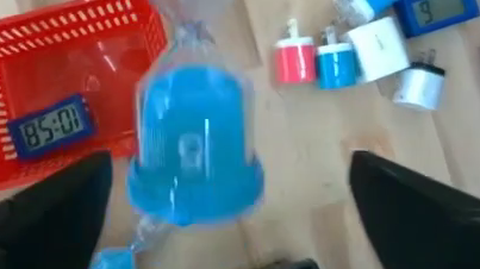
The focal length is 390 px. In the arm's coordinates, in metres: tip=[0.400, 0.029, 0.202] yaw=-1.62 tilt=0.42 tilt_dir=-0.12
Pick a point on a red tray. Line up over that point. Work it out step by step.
Red tray: at (42, 60)
Going straight down, the gripper lands at: (235, 166)
Gap right in the image ≈ -0.134 m
Gap up in the image ≈ 0.066 m
Image right, in the arm's axes = (cos(yaw), sin(yaw)) = (cos(-1.62), sin(-1.62)) = (-0.049, -0.999)
Image up, in the arm's axes = (-sin(yaw), cos(yaw)) = (0.999, -0.049)
Move = gap right × image right + gap up × image up = -0.134 × (-0.049, -0.999) + 0.066 × (0.999, -0.049) = (0.073, 0.131) m
Target = tip + move = (0.400, 0.029) + (0.073, 0.131) = (0.473, 0.160) m
Length of the move = √(0.073² + 0.131²) = 0.150 m
Lined up before the move (within 0.02 m)? 0.150 ≥ 0.02, so no
